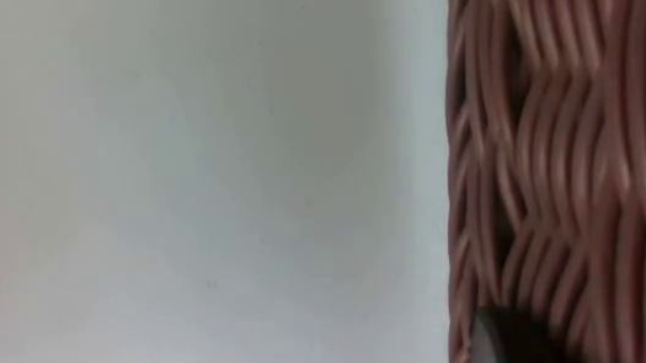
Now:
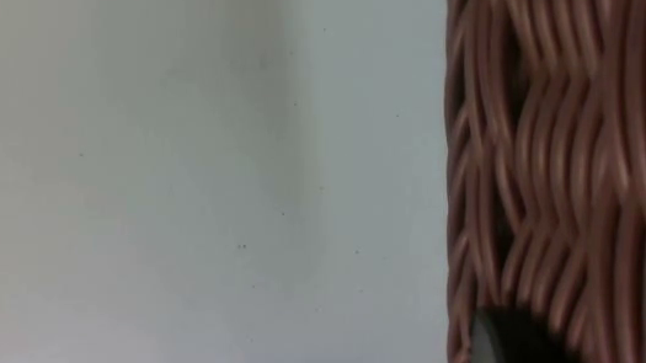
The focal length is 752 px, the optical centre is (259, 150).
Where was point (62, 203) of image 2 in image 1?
out of view
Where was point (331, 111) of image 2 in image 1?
[319, 103]
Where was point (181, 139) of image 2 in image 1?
[126, 154]
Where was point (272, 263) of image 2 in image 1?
[252, 301]
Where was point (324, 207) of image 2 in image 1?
[314, 224]
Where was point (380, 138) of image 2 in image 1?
[381, 132]
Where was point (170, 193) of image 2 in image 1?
[114, 226]
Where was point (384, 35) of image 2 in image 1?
[382, 1]
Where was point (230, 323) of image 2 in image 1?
out of view
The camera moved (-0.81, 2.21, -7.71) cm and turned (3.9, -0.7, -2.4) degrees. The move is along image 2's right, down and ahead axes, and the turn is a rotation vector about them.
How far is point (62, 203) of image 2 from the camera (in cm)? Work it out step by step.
In image 1: out of view, so can't triangulate
Estimated depth: about 31.0 cm
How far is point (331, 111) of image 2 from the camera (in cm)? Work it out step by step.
In image 1: (319, 103)
Lens distortion: small
Without the rotation = (319, 103) rotated by (-3.9, 0.7, 2.4) degrees = (329, 157)
Shift in y = 157 - 111 = 46 px
Pixels from centre = 157 - 150 = 7 px
Depth = (focal length * move down - pixels from centre * move ahead) / shift = (752 * 2.21 - 7 * (-7.71)) / 46 = (1661.92 - (-53.97)) / 46 = 1715.89 / 46 = 37.3 cm
